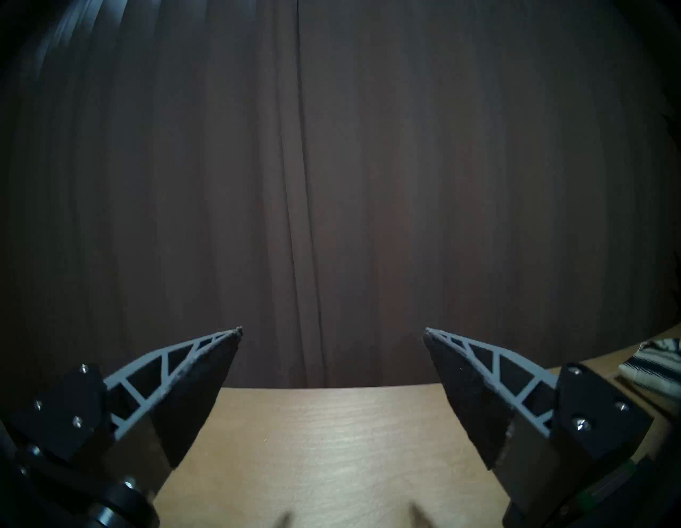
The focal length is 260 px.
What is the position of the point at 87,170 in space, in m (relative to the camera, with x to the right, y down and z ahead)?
(-1.005, -0.373, 0.849)

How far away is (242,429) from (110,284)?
3.373 feet

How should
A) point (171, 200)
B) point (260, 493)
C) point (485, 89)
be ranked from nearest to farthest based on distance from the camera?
point (260, 493)
point (485, 89)
point (171, 200)

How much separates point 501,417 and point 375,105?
853mm

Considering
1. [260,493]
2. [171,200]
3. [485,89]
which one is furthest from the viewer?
[171,200]

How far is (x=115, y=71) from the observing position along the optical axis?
78.2cm

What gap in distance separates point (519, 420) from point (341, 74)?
91.5cm

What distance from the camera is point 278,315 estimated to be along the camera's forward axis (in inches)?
33.97

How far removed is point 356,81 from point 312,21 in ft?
0.870

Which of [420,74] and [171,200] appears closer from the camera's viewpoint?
[420,74]

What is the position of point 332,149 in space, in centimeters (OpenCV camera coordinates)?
(-1.2, -34.4, 77.4)

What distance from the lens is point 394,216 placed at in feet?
2.584

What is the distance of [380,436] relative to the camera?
0.250 m

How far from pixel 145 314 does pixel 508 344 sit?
52.33 inches

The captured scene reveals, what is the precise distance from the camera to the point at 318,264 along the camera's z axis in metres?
0.835

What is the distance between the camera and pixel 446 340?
0.089 metres

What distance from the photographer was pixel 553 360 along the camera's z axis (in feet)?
2.665

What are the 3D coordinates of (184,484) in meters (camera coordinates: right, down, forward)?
(-0.138, 0.200, 0.188)

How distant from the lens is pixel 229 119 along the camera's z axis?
78.0cm

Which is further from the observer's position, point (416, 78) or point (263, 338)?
point (263, 338)

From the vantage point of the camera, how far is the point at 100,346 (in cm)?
96.2

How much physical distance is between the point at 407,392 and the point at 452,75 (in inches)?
33.99
